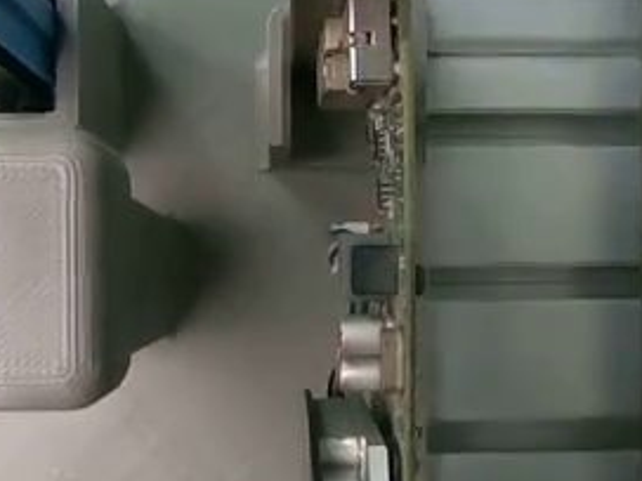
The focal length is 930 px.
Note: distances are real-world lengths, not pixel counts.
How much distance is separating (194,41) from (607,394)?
0.14 metres

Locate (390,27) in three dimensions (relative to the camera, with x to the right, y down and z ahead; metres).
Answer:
(0.010, -0.032, 0.142)

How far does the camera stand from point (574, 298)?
9.46 inches

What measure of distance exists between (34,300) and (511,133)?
17.3cm

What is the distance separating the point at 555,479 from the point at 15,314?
0.18 metres

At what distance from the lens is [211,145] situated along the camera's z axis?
0.23m

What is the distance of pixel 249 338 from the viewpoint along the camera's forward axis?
233 mm

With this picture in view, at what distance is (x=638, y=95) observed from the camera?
0.24 m

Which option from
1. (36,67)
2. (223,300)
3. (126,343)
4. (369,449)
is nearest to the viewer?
(126,343)

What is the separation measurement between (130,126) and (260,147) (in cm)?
3.3

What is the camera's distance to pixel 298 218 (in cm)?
23.5

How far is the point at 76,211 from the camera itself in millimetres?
92

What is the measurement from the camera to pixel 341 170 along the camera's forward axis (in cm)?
23.5

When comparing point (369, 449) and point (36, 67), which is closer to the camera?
point (369, 449)

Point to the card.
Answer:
(392, 232)

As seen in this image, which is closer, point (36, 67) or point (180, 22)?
point (36, 67)

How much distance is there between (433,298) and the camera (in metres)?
0.24

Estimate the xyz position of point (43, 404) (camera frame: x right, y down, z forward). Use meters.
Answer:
(-0.028, 0.017, 0.093)
